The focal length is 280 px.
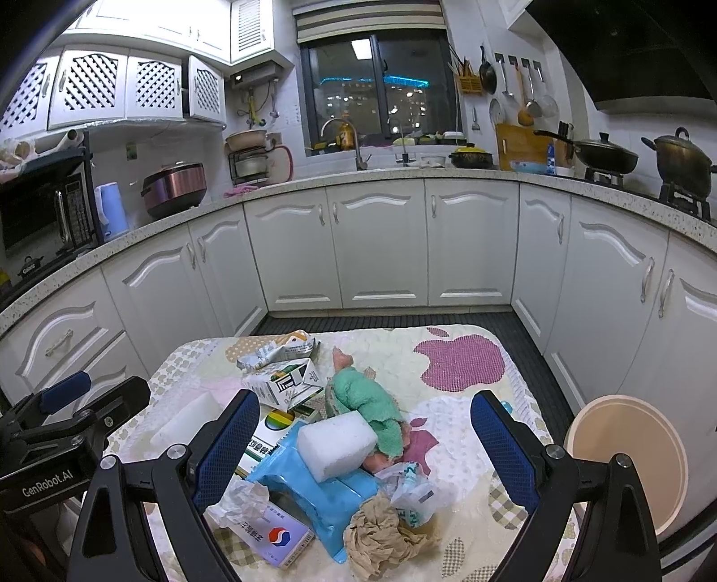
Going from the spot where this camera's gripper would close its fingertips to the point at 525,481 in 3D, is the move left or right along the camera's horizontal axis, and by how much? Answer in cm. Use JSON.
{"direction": "right", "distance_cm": 4.7}

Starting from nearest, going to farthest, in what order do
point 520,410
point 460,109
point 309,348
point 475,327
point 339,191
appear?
point 520,410 < point 309,348 < point 475,327 < point 339,191 < point 460,109

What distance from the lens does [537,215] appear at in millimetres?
914

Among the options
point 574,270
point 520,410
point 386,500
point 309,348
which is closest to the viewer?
point 386,500

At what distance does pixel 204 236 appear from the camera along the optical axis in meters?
0.990

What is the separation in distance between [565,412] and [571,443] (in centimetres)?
66.9

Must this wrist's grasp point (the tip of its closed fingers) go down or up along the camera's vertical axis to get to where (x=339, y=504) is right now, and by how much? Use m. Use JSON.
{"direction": "down", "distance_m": 0.109}

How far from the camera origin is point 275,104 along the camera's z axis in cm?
139.8

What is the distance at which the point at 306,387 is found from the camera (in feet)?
0.831

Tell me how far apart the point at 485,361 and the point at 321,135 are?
6.027 feet

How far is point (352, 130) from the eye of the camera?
1.460 metres

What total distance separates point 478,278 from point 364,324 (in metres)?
0.638

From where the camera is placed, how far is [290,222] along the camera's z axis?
50.90 inches

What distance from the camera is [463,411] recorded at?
0.929ft

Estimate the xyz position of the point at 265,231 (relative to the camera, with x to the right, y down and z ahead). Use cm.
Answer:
(-49.0, -45.2, 132.6)

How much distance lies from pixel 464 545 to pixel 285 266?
1.435 metres

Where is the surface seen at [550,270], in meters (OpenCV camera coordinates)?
(0.734, -0.186, 0.873)

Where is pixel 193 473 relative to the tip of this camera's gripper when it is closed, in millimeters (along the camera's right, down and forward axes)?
(-48, 8, -70)

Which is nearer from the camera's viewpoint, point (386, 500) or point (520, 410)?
point (386, 500)

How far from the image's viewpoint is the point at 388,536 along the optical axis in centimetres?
14.7

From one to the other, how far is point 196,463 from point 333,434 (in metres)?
0.152

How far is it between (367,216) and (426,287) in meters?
0.466

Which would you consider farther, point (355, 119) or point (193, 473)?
point (355, 119)

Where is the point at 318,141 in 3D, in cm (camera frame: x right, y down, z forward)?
(-28.4, -121.4, 160.5)

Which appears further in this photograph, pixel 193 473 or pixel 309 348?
pixel 309 348

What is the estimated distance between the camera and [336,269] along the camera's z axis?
1.402 meters

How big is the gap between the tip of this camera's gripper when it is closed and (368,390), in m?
0.152
